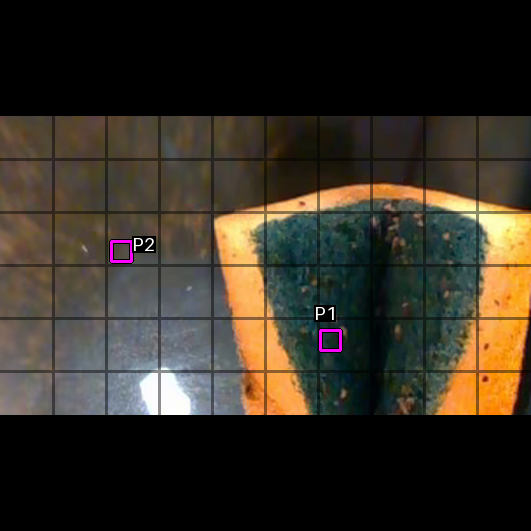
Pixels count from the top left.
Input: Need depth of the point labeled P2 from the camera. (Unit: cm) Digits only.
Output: 16.9
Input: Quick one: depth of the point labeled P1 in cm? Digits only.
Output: 8.3
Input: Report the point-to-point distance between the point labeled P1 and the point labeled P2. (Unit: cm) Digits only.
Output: 10.0
